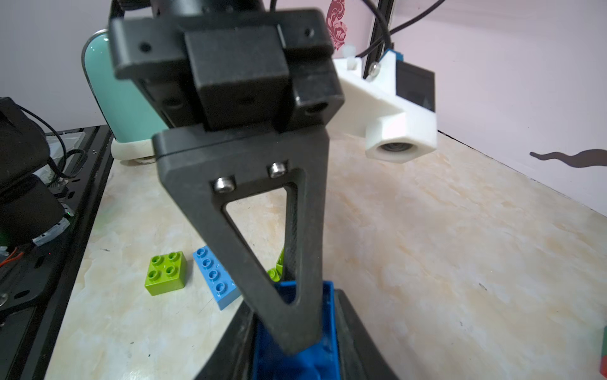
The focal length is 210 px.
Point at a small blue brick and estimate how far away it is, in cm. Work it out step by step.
Pixel: (220, 282)
Edges: (202, 247), (231, 302)
Apparent size = sqrt((231 - 202)**2 + (302 - 247)**2) = 62 px
True size ~ 6.4 cm
Distance from the camera = focal length * true size / apparent size = 210 * 6.4 / 62 = 21.7 cm
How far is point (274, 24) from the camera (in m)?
0.062
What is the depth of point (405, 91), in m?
0.112
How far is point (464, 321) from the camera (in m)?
0.213
